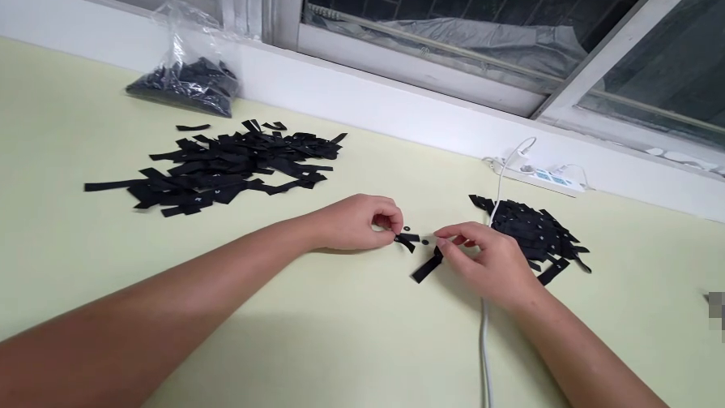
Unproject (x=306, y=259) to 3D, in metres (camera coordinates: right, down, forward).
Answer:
(-0.058, 0.077, 0.312)

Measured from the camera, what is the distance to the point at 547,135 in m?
0.58

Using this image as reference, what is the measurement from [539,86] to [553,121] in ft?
0.62

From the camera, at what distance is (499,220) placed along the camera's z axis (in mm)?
425

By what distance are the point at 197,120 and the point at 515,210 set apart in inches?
23.78

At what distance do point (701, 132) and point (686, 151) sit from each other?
0.234 ft

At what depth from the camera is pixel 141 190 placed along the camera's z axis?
13.50 inches

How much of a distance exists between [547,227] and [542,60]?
25.82 inches

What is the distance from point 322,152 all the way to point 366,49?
36.8 cm

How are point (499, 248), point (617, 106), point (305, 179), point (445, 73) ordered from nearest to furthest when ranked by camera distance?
point (499, 248) < point (305, 179) < point (445, 73) < point (617, 106)

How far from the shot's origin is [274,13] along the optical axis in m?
0.51

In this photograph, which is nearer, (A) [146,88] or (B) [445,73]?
(A) [146,88]

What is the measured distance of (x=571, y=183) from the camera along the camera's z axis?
57.6 cm

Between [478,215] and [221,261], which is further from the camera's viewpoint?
[478,215]

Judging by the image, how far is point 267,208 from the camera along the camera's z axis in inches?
14.24

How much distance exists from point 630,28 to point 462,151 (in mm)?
432

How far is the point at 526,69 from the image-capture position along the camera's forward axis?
0.63 metres

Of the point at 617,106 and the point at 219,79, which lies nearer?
the point at 219,79

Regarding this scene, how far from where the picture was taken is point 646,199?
0.65 meters

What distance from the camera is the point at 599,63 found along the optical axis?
0.43m

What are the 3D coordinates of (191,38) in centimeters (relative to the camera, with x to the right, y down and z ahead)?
(-32.3, -41.6, 47.3)

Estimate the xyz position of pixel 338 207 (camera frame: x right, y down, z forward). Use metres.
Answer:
(-0.026, 0.004, 0.306)

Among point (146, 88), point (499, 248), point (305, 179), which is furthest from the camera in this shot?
point (146, 88)
